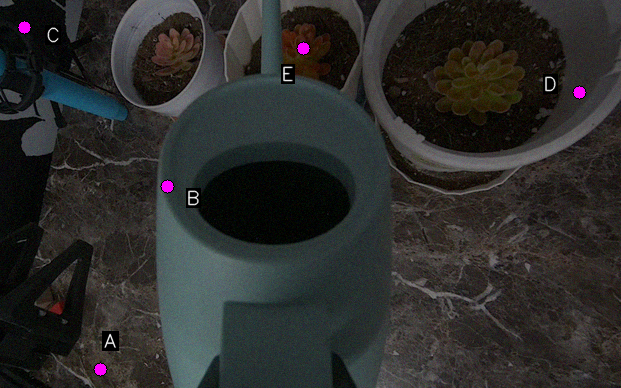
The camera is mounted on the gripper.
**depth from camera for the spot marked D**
It's about 243 millimetres away.

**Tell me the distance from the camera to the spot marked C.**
The camera is 468 millimetres from the spot marked C.

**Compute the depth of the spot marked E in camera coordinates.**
Around 298 millimetres.

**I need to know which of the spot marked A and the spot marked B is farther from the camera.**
The spot marked A is deeper.

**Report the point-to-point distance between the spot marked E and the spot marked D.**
That's roughly 216 millimetres.

